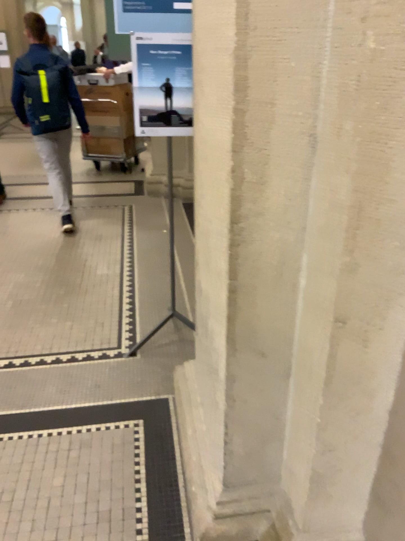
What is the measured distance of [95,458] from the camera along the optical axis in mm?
1794

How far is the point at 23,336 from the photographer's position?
2568 mm

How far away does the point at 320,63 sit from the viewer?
863 mm

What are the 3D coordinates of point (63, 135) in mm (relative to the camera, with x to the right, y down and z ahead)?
(-1213, -1155, 3920)

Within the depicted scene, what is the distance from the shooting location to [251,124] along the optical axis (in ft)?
2.99

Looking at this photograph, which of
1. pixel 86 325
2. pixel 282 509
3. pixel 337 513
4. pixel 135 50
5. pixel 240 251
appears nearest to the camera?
pixel 240 251

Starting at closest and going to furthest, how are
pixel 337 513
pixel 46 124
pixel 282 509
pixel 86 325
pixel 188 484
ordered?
pixel 337 513
pixel 282 509
pixel 188 484
pixel 86 325
pixel 46 124

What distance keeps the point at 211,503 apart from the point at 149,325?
138 centimetres

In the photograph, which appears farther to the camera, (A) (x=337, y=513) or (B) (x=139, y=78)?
(B) (x=139, y=78)

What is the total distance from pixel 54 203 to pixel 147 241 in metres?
1.01

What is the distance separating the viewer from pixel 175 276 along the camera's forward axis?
2.34 metres

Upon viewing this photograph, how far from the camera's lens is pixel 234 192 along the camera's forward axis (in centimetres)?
99

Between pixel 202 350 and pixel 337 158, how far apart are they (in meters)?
1.00

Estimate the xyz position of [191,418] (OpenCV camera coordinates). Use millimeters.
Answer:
(-42, 553, 1677)

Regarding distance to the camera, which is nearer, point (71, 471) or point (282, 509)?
point (282, 509)

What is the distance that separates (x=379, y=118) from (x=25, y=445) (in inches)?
70.1

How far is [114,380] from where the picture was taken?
7.34 feet

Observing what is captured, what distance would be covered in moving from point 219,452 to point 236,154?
0.85m

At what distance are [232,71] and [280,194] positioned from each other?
0.27 m

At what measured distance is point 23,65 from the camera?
3672mm

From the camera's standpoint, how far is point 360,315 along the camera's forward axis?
0.93 meters

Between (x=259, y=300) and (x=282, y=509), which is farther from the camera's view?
(x=282, y=509)

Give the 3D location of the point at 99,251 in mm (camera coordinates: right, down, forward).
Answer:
(-839, -140, 3646)
